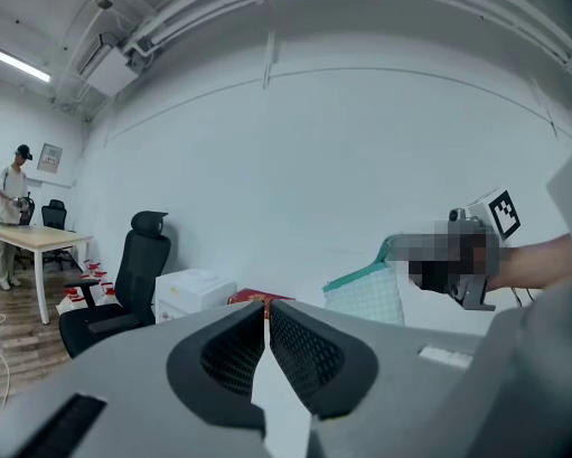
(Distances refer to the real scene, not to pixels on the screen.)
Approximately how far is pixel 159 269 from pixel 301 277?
2.591ft

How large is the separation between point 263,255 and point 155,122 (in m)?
1.741

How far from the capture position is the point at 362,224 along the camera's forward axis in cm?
76.2

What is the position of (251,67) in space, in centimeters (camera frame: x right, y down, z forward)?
(-23.9, -124.6, 96.7)

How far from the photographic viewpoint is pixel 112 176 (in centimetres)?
141.5

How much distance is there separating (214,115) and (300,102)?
2.094 feet

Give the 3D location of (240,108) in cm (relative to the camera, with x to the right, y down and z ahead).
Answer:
(-29.9, -82.3, 96.0)

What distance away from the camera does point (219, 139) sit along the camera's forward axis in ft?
3.235

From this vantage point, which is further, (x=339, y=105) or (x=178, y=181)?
(x=178, y=181)

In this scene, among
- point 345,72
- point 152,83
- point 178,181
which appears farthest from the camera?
point 152,83

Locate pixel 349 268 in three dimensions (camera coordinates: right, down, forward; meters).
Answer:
(0.296, 0.183, 0.768)

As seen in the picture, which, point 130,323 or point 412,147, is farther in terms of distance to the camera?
point 412,147

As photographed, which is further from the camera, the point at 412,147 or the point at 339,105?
the point at 339,105

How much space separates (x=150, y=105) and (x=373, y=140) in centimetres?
228.8

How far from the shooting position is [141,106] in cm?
136.7

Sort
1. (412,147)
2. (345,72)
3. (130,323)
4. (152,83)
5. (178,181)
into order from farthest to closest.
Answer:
1. (152,83)
2. (178,181)
3. (345,72)
4. (412,147)
5. (130,323)

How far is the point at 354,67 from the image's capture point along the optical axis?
0.777 m

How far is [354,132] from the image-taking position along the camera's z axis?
0.779 metres

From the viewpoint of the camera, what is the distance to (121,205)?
1.290m

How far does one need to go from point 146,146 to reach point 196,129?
72.4 cm

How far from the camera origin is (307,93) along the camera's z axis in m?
0.848

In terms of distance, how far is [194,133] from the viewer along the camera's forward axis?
1055 mm

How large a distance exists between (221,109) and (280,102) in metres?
0.463
